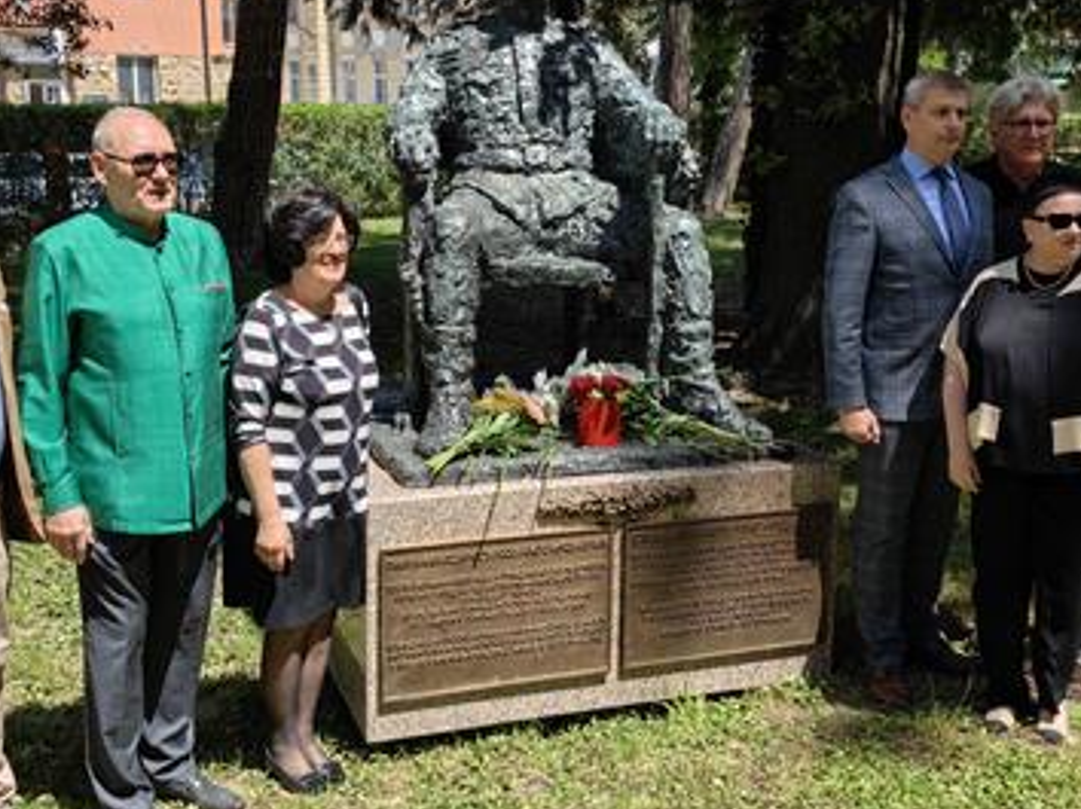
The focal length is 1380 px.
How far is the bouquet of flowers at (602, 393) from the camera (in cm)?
414.5
